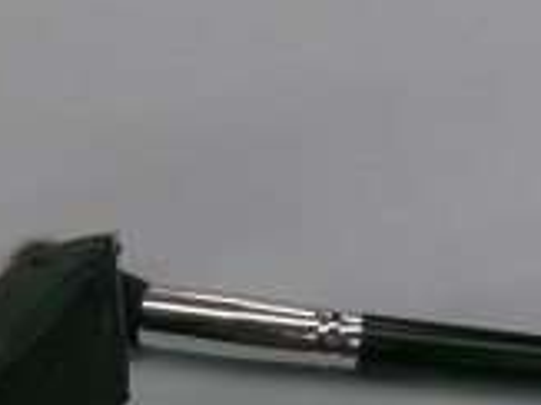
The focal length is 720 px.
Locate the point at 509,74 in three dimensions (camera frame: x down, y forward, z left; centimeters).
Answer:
(-3.9, 21.7, -7.4)

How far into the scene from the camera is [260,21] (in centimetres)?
22.8

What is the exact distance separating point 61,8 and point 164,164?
7.1cm

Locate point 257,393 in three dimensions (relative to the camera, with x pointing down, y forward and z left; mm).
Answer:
(41, 155, 3)

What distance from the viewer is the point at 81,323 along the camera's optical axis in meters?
0.087

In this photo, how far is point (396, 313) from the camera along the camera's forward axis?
16.7 cm

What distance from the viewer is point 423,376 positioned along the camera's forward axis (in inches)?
6.19

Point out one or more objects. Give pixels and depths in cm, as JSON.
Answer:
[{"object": "silver ferrule", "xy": [243, 323], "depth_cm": 15.4}]

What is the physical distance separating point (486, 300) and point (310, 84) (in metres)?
0.082

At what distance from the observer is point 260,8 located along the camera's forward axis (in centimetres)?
23.1

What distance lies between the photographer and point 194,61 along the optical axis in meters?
0.216

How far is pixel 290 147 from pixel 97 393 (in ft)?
0.379

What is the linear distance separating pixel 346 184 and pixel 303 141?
18 mm

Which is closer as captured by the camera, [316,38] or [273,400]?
[273,400]

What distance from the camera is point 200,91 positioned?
208 mm

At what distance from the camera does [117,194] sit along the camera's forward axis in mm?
186

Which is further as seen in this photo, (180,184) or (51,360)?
(180,184)

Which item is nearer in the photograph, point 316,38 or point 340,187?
point 340,187
